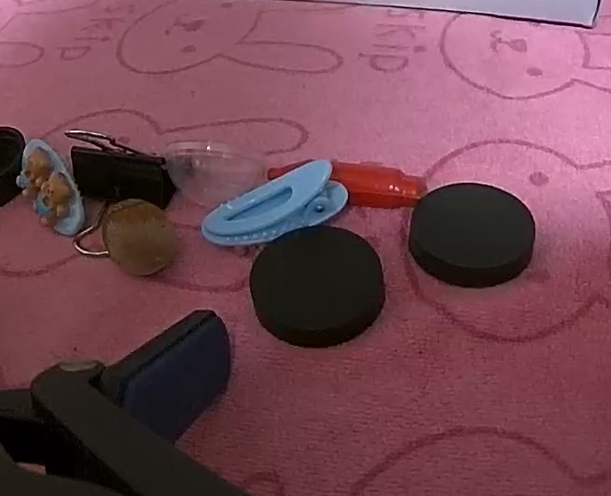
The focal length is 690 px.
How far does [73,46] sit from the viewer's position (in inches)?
11.56

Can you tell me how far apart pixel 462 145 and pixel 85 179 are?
117 millimetres

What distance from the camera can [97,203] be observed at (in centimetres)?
20.6

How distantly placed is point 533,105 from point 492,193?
5.9cm

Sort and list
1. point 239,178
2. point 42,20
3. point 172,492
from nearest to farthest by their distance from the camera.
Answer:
point 172,492, point 239,178, point 42,20

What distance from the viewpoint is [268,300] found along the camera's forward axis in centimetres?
16.7

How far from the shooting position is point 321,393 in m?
0.154

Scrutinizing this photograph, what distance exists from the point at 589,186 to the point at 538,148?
0.023m

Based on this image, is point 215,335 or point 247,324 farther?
point 247,324

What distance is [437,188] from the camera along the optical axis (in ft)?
0.654

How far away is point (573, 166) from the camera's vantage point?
0.200 meters

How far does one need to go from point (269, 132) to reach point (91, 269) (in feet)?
0.247

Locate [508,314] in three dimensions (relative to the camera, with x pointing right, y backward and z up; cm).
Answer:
(4.8, -16.3, -1.7)

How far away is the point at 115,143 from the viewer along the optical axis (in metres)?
0.227

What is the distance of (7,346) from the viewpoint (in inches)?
6.83

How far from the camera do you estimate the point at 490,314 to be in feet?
0.539

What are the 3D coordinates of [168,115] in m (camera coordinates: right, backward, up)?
(-0.050, -0.242, 0.046)

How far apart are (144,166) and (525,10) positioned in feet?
0.557

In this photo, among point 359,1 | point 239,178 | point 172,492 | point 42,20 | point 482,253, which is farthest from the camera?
point 42,20

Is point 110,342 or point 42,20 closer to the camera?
point 110,342

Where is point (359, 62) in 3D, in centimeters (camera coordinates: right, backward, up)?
(1.9, -25.4, 6.9)

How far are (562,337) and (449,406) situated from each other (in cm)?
3.3

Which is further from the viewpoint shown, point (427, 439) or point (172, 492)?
point (427, 439)
